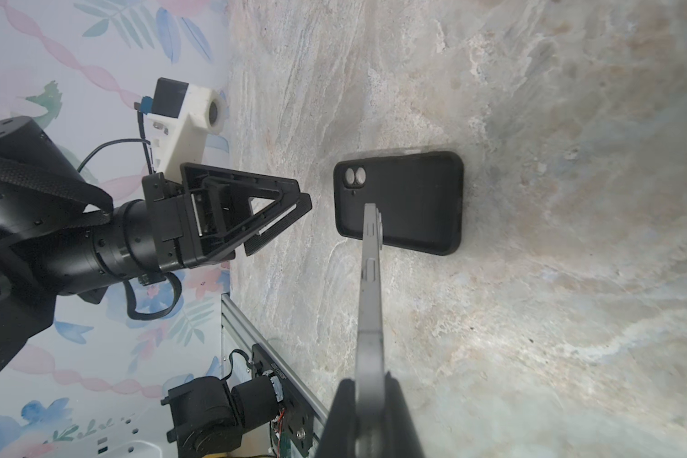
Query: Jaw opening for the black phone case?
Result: About 3.0 inches
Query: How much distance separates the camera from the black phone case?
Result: About 10.3 inches
